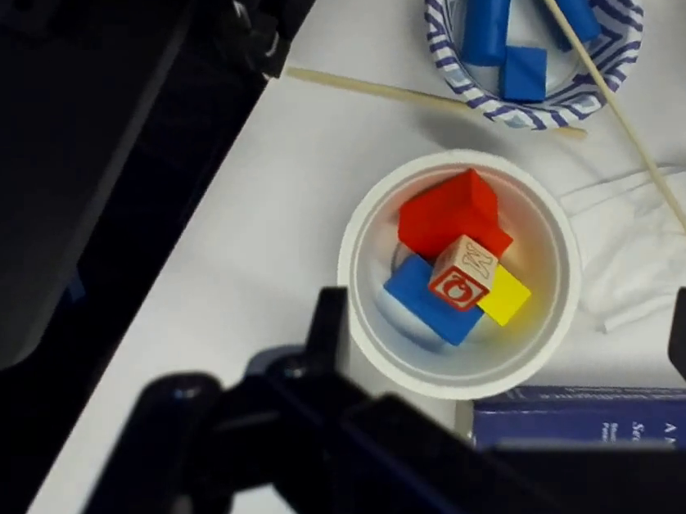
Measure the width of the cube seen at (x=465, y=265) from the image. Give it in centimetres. Around 3.9 cm
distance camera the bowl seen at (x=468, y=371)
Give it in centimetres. Around 39.1 cm
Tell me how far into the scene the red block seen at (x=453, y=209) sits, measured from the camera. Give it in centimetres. Around 37.3 cm
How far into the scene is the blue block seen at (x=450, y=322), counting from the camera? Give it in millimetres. Around 397 mm
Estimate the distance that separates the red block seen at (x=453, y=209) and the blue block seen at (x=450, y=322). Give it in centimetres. Around 7.7 cm
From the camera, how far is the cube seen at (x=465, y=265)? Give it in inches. Around 14.6 in
